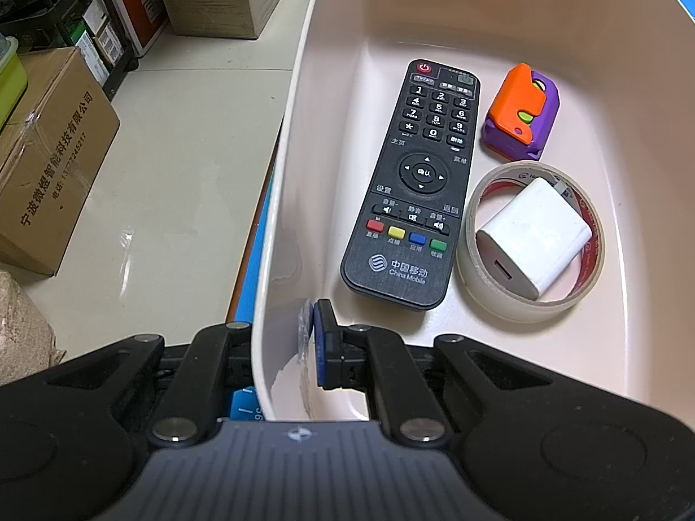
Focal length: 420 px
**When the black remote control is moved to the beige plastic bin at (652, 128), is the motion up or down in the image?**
Up

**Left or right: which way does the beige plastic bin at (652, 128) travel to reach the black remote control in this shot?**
Left

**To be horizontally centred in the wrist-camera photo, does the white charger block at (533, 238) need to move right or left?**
Left

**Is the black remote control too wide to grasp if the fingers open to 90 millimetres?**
No

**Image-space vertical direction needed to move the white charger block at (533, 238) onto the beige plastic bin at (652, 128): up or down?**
Up

